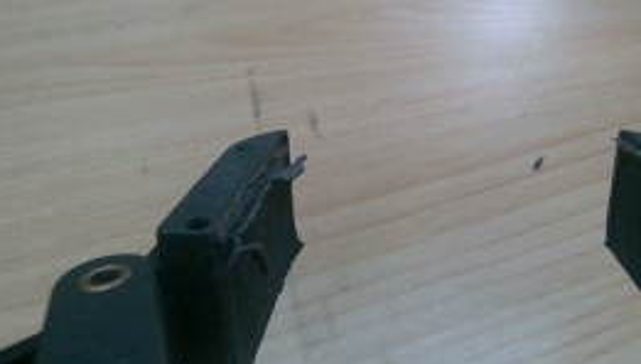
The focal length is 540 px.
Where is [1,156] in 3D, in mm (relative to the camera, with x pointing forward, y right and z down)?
(212, -115, -10)

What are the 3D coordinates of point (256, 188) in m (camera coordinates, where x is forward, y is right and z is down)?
(0.087, -0.010, 0.001)

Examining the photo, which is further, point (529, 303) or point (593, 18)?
point (593, 18)

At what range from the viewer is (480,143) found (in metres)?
0.200

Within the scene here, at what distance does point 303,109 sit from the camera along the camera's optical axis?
0.217 metres

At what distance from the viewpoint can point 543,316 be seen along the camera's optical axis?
0.158 metres

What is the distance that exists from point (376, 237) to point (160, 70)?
4.86 inches

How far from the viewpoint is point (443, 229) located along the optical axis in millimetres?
179

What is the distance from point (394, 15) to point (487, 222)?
0.122 m

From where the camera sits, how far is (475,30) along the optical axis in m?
0.243

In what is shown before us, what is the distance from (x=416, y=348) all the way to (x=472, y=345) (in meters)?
0.017

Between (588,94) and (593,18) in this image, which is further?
(593,18)

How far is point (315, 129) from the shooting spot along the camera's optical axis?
21.0 centimetres

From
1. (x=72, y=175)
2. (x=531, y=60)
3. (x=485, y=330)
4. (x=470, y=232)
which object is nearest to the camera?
(x=485, y=330)

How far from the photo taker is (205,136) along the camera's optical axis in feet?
0.693

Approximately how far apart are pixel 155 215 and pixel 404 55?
0.402 feet

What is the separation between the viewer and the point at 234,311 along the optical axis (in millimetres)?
77

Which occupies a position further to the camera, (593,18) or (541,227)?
(593,18)

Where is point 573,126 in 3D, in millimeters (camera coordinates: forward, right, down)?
(203, 102, -22)

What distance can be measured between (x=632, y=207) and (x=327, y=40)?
0.589 ft

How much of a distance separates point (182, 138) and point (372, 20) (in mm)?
105

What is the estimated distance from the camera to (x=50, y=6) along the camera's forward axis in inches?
10.63

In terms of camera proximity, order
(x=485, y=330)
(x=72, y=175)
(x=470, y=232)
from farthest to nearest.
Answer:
(x=72, y=175), (x=470, y=232), (x=485, y=330)
